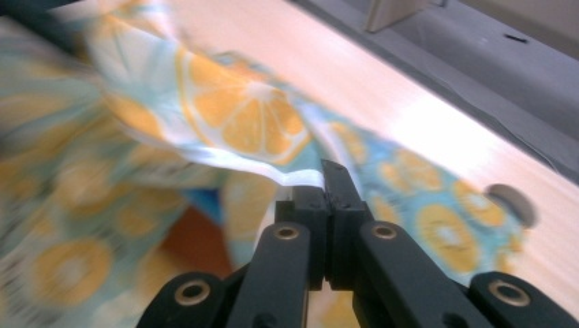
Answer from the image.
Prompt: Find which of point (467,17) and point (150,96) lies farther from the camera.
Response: Point (467,17)

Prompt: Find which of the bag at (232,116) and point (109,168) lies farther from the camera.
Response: Point (109,168)

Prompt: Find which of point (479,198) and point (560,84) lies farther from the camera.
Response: Point (560,84)

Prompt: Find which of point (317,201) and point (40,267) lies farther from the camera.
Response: Point (40,267)

